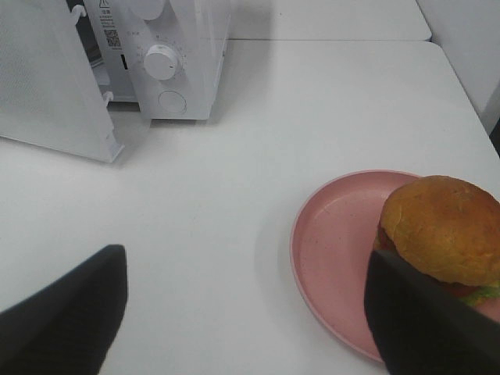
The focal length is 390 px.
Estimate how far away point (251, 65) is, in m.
0.632
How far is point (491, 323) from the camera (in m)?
0.080
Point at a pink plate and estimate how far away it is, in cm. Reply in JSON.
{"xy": [335, 233], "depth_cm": 40.0}
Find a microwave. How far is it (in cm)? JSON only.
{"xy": [169, 55], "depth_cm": 44.4}
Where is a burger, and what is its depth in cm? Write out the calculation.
Location: (442, 227)
Edges: (432, 276), (485, 190)
Size in the image = √((485 - 432)² + (276 - 190)²) = 101 px
True size ≈ 7.5 cm
Distance from the camera = focal length · true size / size in the image = 390 · 7.5 / 101 = 29.0 cm
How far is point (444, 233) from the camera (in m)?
0.279
